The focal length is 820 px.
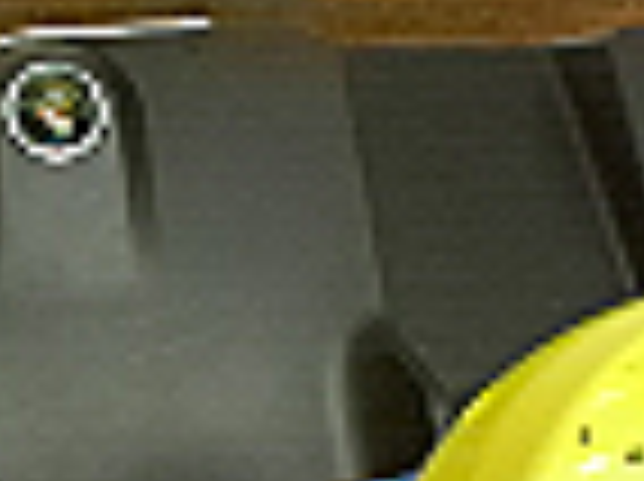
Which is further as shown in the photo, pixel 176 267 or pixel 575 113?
pixel 575 113

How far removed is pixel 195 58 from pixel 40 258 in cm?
14.9

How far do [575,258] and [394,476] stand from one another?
0.213 m

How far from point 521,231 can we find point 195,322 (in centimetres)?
23.7

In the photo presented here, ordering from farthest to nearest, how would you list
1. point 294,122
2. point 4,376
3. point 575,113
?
point 575,113 → point 294,122 → point 4,376

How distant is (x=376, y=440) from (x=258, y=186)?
6.07 inches

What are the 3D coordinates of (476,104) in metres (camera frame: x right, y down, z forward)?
(0.103, -0.092, 0.587)

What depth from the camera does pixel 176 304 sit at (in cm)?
43.1

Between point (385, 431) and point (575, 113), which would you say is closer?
point (385, 431)

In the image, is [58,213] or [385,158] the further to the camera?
[385,158]

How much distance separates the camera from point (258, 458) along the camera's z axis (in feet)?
1.360

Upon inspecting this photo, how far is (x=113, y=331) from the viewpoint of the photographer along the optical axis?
16.40 inches

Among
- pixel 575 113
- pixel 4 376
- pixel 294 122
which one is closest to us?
pixel 4 376

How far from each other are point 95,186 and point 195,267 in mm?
70

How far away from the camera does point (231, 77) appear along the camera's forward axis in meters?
0.483

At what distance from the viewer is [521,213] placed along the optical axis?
56.1cm

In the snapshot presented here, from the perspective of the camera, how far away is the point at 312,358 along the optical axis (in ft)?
1.446

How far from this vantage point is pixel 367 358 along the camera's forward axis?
1.471ft

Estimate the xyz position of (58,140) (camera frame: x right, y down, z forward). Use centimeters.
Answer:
(-14.2, -5.4, 43.4)

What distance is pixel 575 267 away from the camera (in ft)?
1.823

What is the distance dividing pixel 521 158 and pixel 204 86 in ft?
0.751

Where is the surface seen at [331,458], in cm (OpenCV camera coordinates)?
(0.4, 11.3, 42.4)

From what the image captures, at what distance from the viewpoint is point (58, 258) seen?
0.420 m
